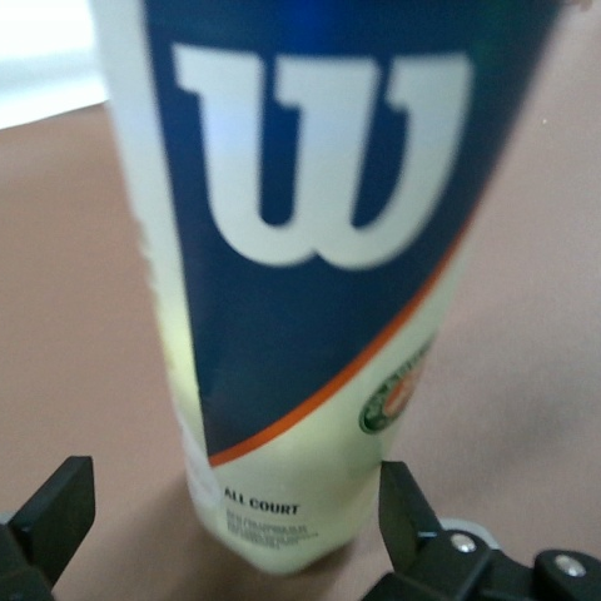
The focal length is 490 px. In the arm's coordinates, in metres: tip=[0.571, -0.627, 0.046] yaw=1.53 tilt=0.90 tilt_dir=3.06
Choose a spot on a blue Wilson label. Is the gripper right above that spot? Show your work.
Blue Wilson label: at (334, 130)
Spot straight below the gripper: (239, 541)
Error right in the image ~ 0.016 m
Error up in the image ~ -0.008 m (as if seen from straight overhead; perspective puts the point's pixel above the landing spot)
Image right, in the arm's axes = (cos(yaw), sin(yaw)) = (cos(1.53), sin(1.53)) = (0.041, 0.999)
Image up, in the arm's axes = (-sin(yaw), cos(yaw)) = (-0.999, 0.041)
Move = error right * image right + error up * image up = 0.016 * (0.041, 0.999) + (-0.008) * (-0.999, 0.041) = (0.009, 0.016) m
Goal = tip + move = (0.571, -0.627) + (0.009, 0.016) = (0.580, -0.611) m
Distance to move = sqrt(0.009**2 + 0.016**2) = 0.018 m
Lined up (within 0.02 m)? 0.018 < 0.02, so yes
